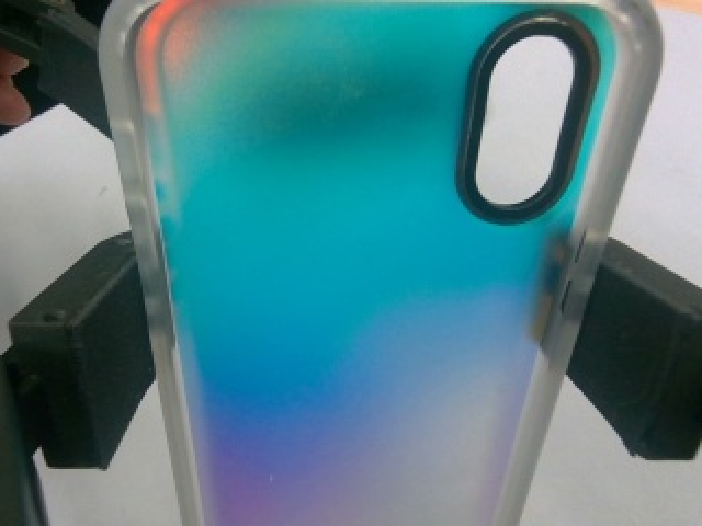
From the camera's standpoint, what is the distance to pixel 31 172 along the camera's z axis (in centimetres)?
34.9

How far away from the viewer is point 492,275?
7.5 cm

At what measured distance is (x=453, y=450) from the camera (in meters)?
0.091

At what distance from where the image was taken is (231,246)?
68mm

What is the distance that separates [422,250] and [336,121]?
2.3 cm

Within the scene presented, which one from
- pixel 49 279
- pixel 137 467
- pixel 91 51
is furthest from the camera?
pixel 49 279

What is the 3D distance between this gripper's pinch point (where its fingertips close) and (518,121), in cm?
22.1

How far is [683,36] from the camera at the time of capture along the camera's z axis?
0.310 m

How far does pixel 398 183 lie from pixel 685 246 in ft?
0.687

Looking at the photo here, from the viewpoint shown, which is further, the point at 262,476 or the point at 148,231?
the point at 262,476

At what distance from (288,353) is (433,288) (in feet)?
0.084

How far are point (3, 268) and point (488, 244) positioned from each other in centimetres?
33.0

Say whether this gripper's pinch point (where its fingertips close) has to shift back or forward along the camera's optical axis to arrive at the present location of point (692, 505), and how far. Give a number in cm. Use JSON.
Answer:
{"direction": "forward", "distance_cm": 5.0}

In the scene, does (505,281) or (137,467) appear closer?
(505,281)

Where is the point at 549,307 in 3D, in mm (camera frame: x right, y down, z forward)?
(32, 7, 79)

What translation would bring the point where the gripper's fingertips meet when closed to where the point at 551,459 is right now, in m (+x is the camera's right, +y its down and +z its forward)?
(0.071, 0.065, 0.064)

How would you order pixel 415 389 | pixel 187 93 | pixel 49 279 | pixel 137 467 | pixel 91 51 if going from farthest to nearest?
pixel 49 279
pixel 137 467
pixel 91 51
pixel 415 389
pixel 187 93

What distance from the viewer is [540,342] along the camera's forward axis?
82mm

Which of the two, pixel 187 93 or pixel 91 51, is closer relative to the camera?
pixel 187 93

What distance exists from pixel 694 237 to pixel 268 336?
22.3cm

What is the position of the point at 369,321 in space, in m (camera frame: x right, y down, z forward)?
(0.003, 0.009, 0.076)

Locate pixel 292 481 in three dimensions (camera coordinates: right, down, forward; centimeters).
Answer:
(-1.1, 4.2, 9.1)

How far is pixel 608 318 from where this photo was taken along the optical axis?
0.078 m

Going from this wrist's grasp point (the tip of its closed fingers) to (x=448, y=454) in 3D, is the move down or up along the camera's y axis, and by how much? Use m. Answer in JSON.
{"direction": "down", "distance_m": 0.030}

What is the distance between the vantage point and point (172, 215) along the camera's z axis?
0.217 feet

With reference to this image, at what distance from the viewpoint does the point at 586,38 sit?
64 mm

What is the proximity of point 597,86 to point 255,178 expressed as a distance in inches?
1.88
